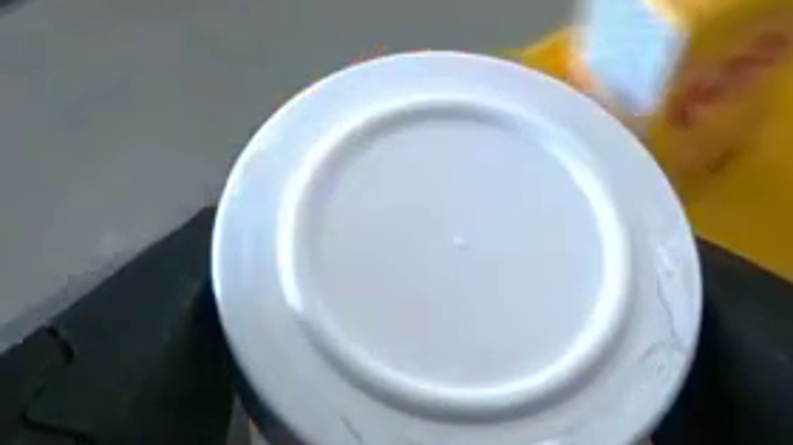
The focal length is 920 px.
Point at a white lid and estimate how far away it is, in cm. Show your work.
Pixel: (457, 262)
Edge pixels: (216, 280), (698, 280)
Size in pixels = 698 - 216 = 482 px
Real size ~ 4.4 cm
Depth = focal length * real size / size in pixels = 920 * 4.4 / 482 = 8.4 cm
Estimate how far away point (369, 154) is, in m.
0.089
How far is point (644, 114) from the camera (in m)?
0.297
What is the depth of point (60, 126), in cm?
145.1
